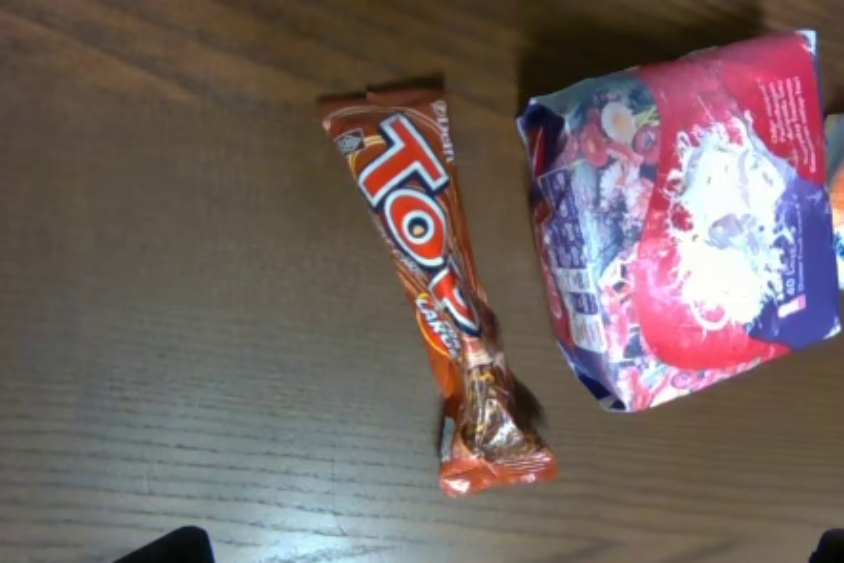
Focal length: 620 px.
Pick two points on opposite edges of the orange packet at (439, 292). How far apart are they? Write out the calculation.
Real size ≈ 17.1 cm
Edge pixels: (377, 91), (498, 483)
Size in pixels = sqrt((498 - 377)^2 + (483 - 91)^2) = 410 px
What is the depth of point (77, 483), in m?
0.244
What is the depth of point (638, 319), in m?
0.241
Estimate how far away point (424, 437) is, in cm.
28.5
